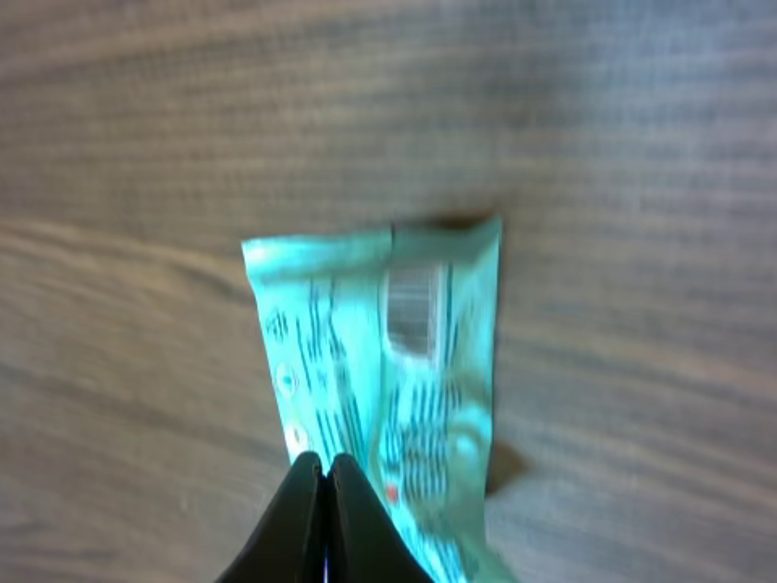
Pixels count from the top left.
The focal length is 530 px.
forward reach from the fingertips to the teal packet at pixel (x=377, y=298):
7.8cm
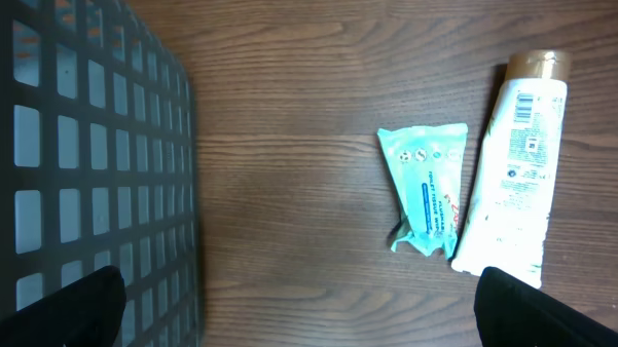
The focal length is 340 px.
forward reach from the fingertips to the green packet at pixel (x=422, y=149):
22.9cm
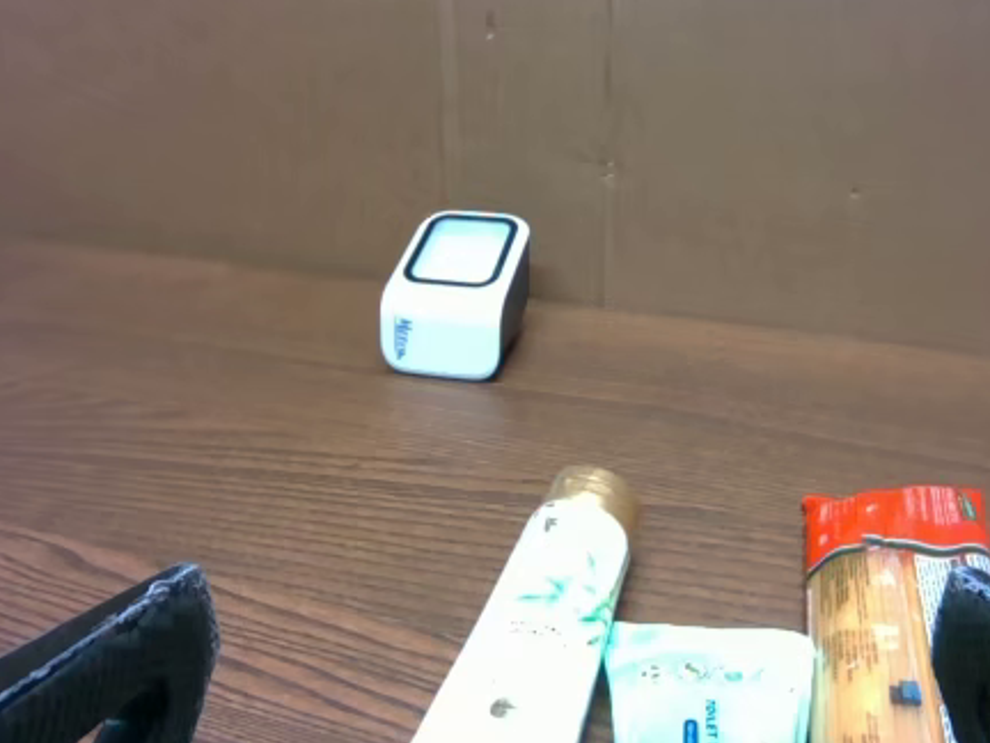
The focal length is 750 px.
forward reach from the fingertips to the teal packet:
12.1cm
